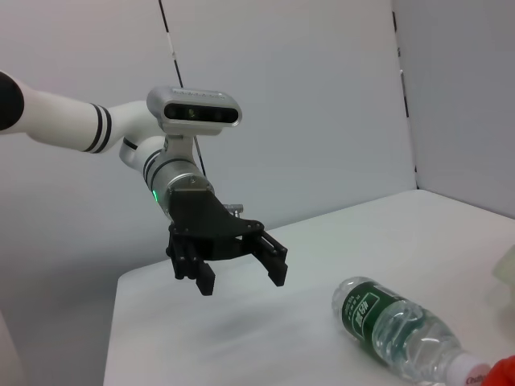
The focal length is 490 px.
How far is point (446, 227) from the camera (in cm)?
76.3
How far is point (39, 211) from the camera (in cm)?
85.2
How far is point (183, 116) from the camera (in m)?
0.493
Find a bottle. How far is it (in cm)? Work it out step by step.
Pixel: (394, 330)
Edges: (386, 363), (429, 311)
Apparent size = sqrt((429 - 386)**2 + (363 - 311)**2) = 67 px
True size ~ 6.1 cm
Distance = focal length * true size / apparent size = 490 * 6.1 / 67 = 44.6 cm
